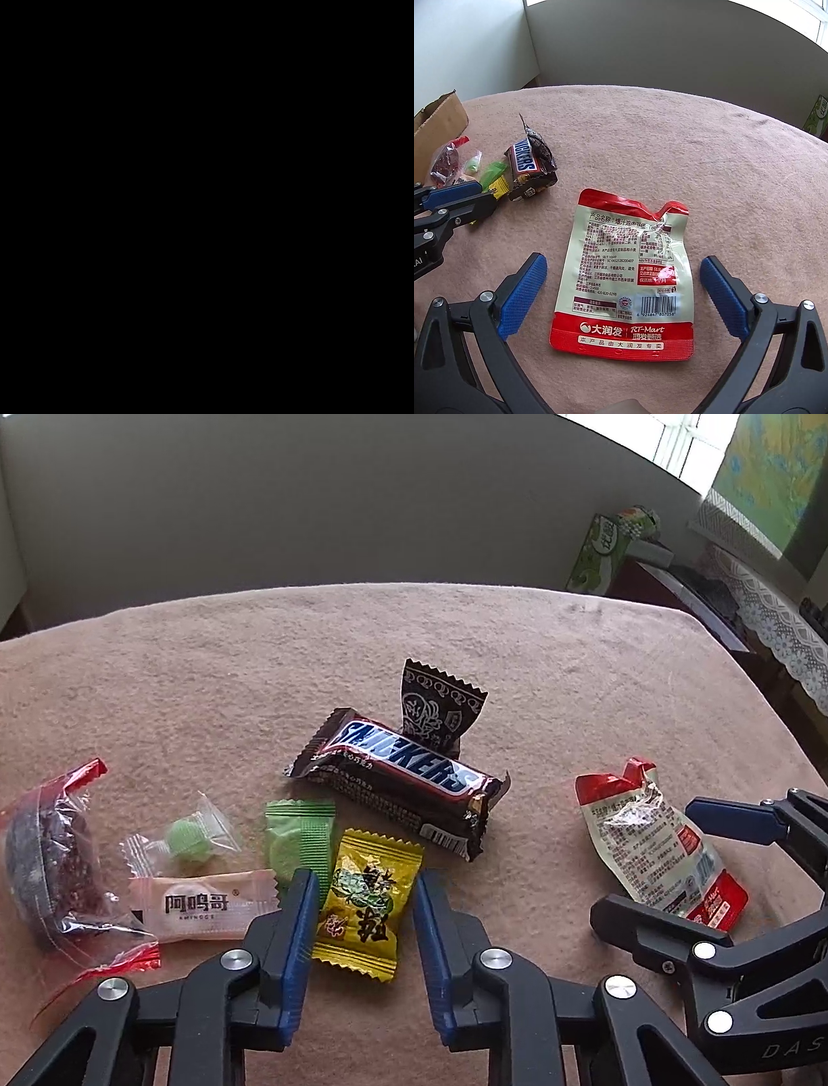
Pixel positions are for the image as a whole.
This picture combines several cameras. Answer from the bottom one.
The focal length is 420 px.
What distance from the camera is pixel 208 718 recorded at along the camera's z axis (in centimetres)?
15.9

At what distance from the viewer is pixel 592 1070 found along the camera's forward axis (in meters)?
0.06

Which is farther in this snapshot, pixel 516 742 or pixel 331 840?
pixel 516 742

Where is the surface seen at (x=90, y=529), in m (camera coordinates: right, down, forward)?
(-0.476, -0.353, 0.423)

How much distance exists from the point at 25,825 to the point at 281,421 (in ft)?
2.06

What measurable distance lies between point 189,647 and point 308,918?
160 mm

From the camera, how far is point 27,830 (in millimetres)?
80

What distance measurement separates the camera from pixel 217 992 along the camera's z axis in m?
0.06

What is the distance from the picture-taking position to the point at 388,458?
1.820 ft

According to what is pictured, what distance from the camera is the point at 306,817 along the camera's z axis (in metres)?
0.14

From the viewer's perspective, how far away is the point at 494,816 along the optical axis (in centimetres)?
16.0

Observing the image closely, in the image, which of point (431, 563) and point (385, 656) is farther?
point (431, 563)

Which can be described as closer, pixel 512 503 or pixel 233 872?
pixel 233 872

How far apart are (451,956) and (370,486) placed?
0.70 metres

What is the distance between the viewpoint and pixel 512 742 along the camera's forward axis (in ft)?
0.62

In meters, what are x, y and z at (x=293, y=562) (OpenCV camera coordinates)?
(-0.197, -0.323, 0.639)

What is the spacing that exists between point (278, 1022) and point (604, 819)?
150 mm
